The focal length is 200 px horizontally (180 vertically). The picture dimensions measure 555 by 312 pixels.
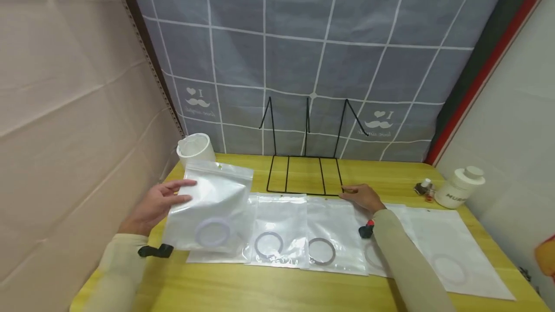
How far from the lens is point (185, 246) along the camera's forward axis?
0.461 metres

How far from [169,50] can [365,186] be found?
739 millimetres

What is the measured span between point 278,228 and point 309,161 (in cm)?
33.7

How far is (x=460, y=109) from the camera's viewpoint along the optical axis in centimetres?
64.8

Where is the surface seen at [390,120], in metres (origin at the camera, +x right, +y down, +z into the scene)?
(0.364, -0.124, 0.658)

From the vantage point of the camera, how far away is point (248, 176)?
0.458m

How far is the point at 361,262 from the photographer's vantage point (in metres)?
0.486

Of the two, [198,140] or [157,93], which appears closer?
[198,140]

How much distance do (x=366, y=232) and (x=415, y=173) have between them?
0.374 meters

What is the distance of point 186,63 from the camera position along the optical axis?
62.2 centimetres

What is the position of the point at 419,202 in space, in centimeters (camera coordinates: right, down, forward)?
(42.9, 15.9, 61.7)

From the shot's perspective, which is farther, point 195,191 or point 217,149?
point 217,149

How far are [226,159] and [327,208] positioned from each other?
43.8 cm

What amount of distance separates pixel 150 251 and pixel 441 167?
35.54 inches

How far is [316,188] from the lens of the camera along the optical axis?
67.6 cm

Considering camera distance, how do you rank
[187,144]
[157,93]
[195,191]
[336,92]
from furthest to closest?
[157,93] > [187,144] > [336,92] > [195,191]

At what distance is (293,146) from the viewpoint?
2.582 ft

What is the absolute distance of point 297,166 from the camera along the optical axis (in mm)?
777

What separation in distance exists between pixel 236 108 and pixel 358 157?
1.639 ft

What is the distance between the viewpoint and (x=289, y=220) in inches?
22.78

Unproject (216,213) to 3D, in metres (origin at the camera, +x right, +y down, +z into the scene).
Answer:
(-0.141, 0.147, 0.460)

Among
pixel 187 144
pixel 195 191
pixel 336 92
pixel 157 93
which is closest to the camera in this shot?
pixel 195 191

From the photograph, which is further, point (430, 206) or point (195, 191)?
point (430, 206)
